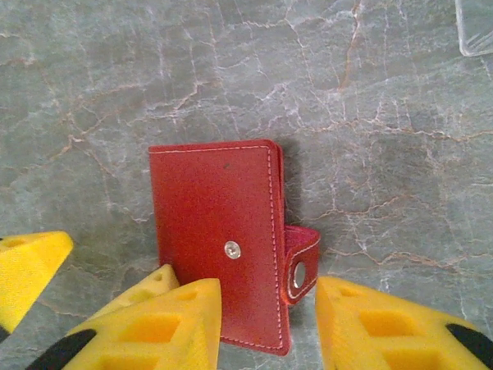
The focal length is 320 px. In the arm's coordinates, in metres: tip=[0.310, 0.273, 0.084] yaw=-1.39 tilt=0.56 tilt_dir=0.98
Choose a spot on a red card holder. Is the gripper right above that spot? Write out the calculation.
Red card holder: pixel (219, 194)
Spot straight below the gripper: (319, 238)
Gap right in the picture ≈ -0.045 m
Gap up in the picture ≈ 0.020 m
Picture right, in the arm's axes = (cos(yaw), sin(yaw)) = (cos(-1.39), sin(-1.39)) = (0.180, -0.984)
Picture up, in the arm's axes = (-sin(yaw), cos(yaw)) = (0.984, 0.180)
Move = gap right × picture right + gap up × picture up = -0.045 × (0.180, -0.984) + 0.020 × (0.984, 0.180) = (0.012, 0.048) m
Target = tip + move = (0.310, 0.273) + (0.012, 0.048) = (0.322, 0.321) m
Length of the move = √(0.012² + 0.048²) = 0.049 m
Lined up (within 0.02 m)? 0.049 ≥ 0.02, so no
